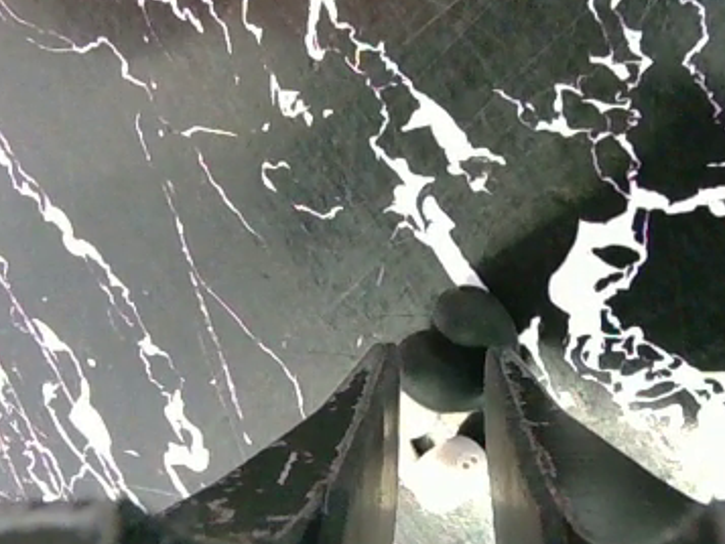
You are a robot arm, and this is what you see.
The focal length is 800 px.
Out of the spot at pixel (230, 139) and the spot at pixel (285, 540), which one is the farther away? -> The spot at pixel (230, 139)
I want to know how far the spot at pixel (480, 100) is from the camera. Answer in m. -> 0.147m
The spot at pixel (246, 327) is how far from the camera? Answer in m. -> 0.201m
Measure the spot at pixel (236, 76) to the spot at pixel (230, 139), straight line. Answer in m. -> 0.015m
Estimate the distance from the camera to the spot at pixel (236, 76). Answer in m. -> 0.181m
